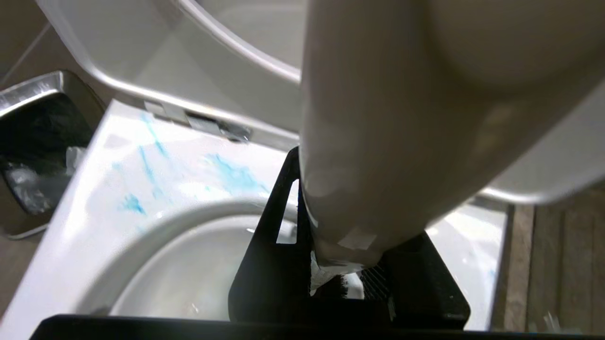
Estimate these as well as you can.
The glossy bowl near 94,189 has a depth from the camera of 27 cm.
The point at 289,259 has a depth from the camera of 8 cm.
The point at 49,299 has a depth from the camera of 24 cm.
The point at 186,230 has a depth from the camera of 31 cm.
The point at 172,98 has a depth from the camera of 25 cm.
The point at 207,172 has a depth from the camera of 28 cm.
